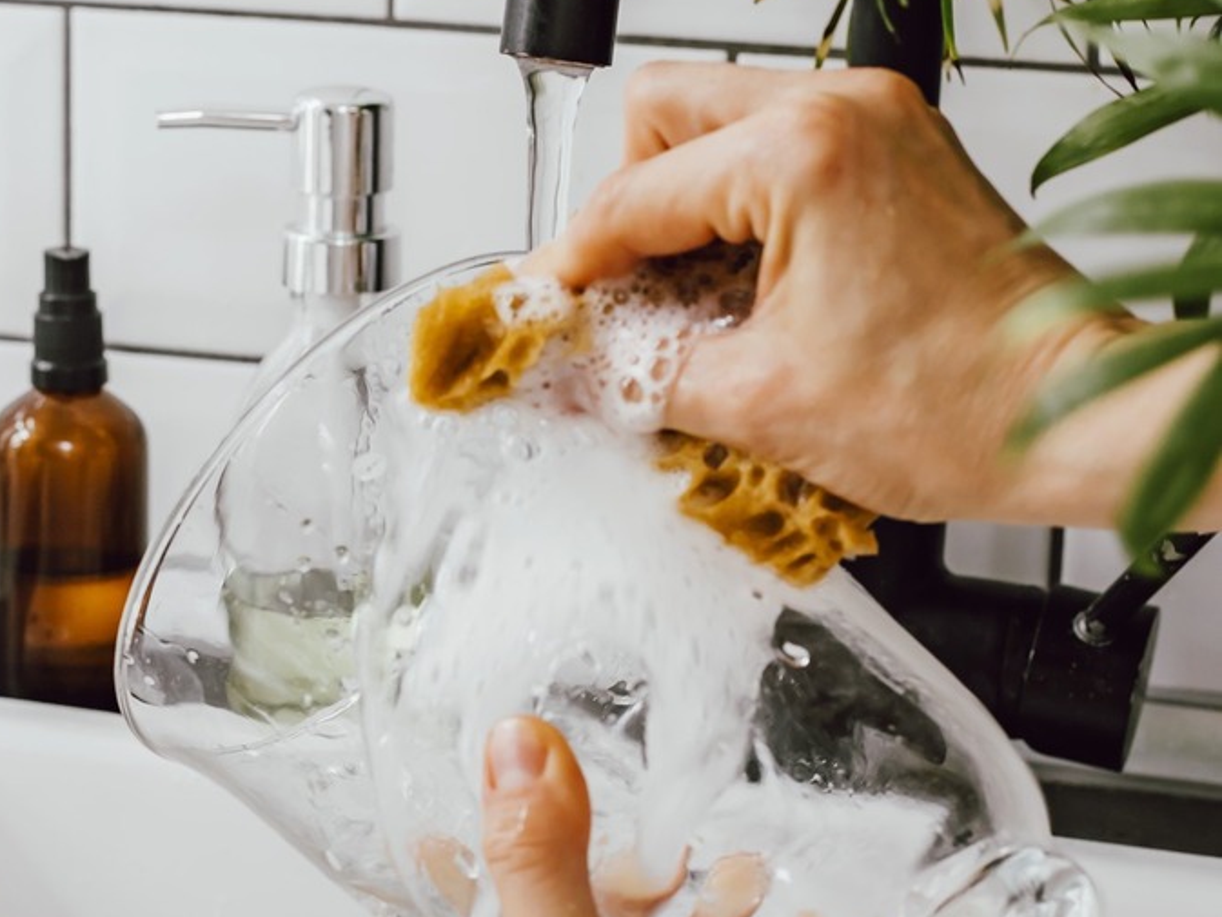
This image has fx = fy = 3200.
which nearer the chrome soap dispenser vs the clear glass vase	clear glass vase
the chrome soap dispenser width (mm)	72
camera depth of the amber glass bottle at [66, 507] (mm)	1016
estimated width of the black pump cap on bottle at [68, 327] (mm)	20
